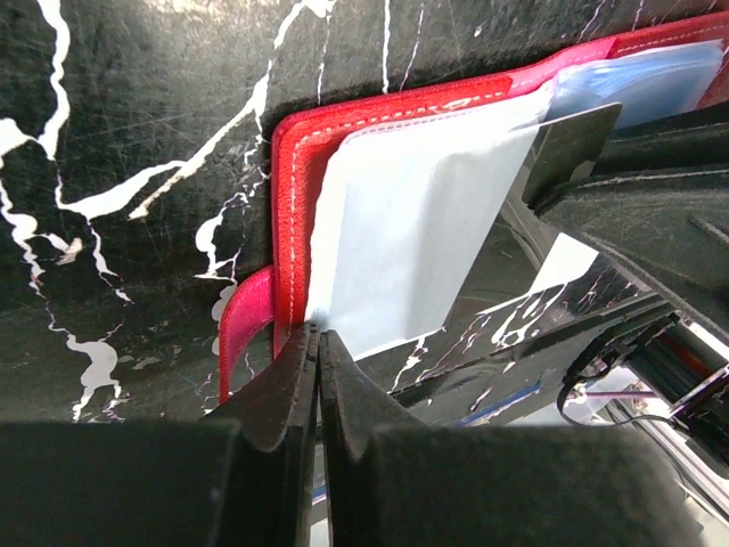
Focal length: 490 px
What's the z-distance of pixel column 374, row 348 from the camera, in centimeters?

17.6 centimeters

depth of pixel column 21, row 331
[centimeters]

9.4 centimeters

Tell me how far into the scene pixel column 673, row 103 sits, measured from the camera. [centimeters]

15.7 centimeters

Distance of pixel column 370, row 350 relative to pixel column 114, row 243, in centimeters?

10.3 centimeters

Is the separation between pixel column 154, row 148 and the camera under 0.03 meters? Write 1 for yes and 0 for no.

0

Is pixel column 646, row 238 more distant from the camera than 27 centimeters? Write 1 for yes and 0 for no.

0

